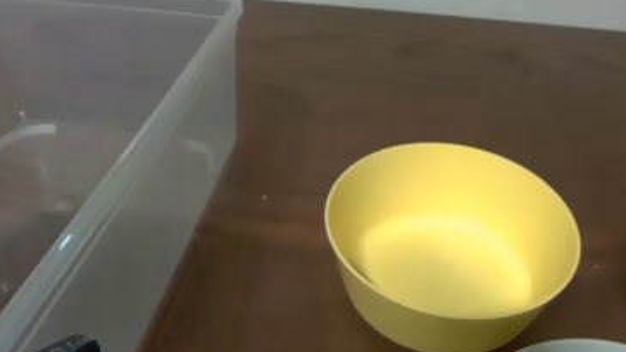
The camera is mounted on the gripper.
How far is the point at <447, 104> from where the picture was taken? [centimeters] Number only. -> 55.0
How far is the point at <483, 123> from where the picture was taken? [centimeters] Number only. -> 52.3
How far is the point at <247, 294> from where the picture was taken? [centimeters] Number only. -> 36.4
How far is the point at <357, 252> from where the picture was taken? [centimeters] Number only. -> 38.6
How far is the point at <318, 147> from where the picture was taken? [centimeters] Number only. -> 49.6
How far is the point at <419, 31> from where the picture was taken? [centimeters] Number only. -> 69.1
